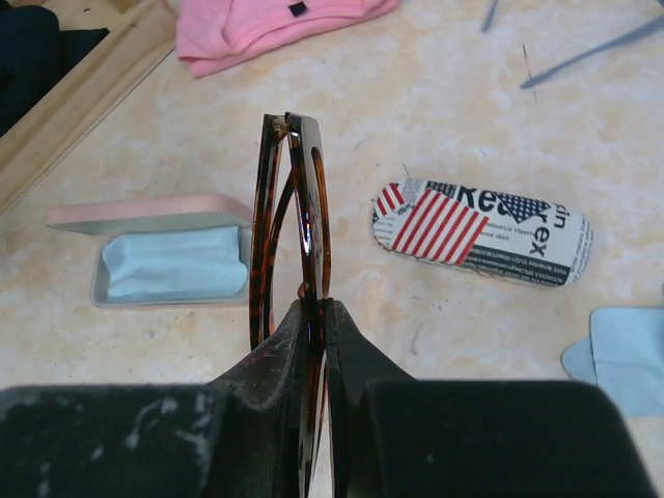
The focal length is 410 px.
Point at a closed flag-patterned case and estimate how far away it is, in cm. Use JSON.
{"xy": [482, 233], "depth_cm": 29.5}
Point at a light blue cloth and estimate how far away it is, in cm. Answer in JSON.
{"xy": [177, 265], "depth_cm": 37.1}
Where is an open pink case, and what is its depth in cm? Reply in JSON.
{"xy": [146, 213], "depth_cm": 30.2}
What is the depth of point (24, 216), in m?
0.435
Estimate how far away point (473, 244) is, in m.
0.297
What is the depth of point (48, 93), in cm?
40.6
